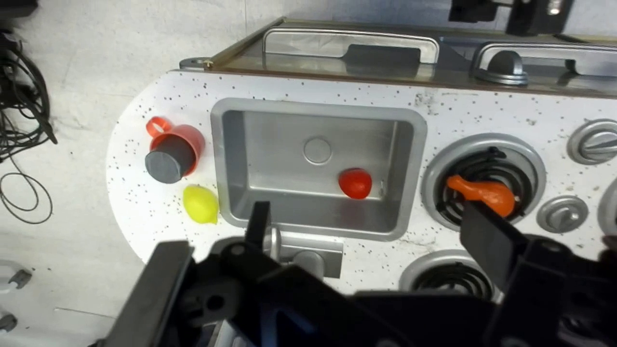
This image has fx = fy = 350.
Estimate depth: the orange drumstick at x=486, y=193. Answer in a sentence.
The scene depth at the orange drumstick at x=486, y=193 is 14.6in.

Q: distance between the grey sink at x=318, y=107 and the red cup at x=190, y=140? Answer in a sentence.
The grey sink at x=318, y=107 and the red cup at x=190, y=140 are 6.2in apart.

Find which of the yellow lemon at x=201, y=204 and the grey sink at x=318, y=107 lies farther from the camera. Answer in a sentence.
Of the yellow lemon at x=201, y=204 and the grey sink at x=318, y=107, the one farther from the camera is the yellow lemon.

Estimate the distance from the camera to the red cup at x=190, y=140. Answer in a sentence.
From where the picture was taken, the red cup at x=190, y=140 is about 16.5in away.

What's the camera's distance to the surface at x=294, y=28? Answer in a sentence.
The distance from the camera to the surface at x=294, y=28 is 19.2in.

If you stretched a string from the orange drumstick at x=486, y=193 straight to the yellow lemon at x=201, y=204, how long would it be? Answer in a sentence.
The distance from the orange drumstick at x=486, y=193 to the yellow lemon at x=201, y=204 is 13.2in.

